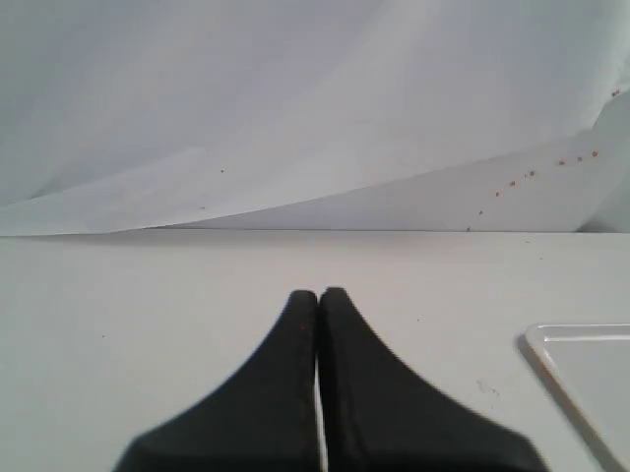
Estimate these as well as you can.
Prompt: How long would a straight line from point (272, 382) to point (487, 393) be (centimeters)? No need to be exact. Answer in JSON.
Response: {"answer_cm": 38}

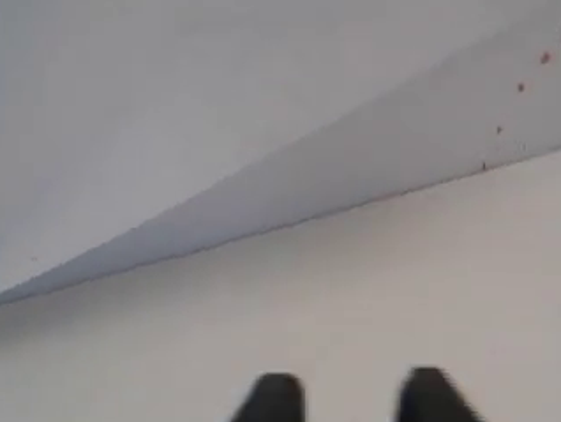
Prompt: How long would a straight line from point (396, 186) to point (43, 414) be (centimeters)? No need to be exact. Answer in JSON.
Response: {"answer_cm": 28}

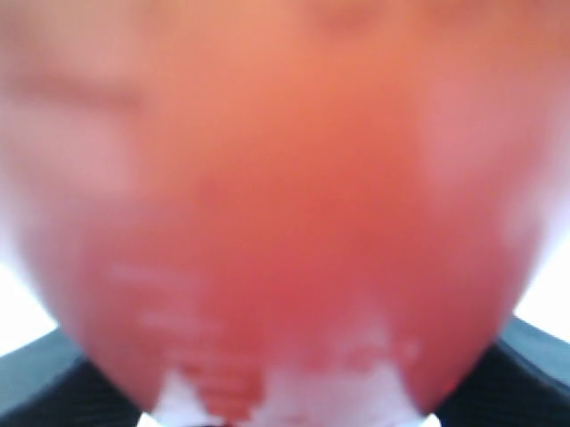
Prompt: How long would a straight line from point (532, 368) to point (500, 389) be (centimeters)? No need to be exact. Answer in JSON.
Response: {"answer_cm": 1}

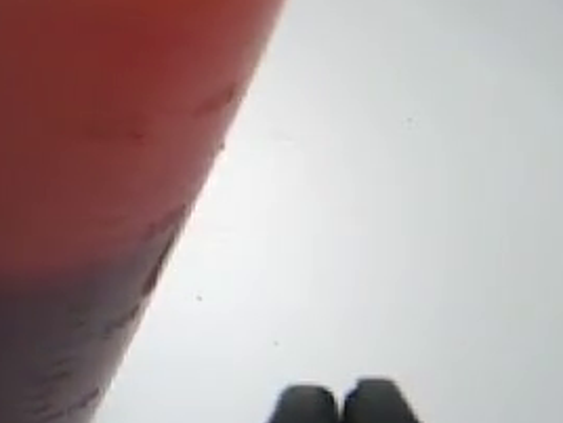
Prompt: How long would a straight line from point (534, 108) to point (381, 76) be (centimeters)? No need to be exact. Answer in JSON.
Response: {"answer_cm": 6}

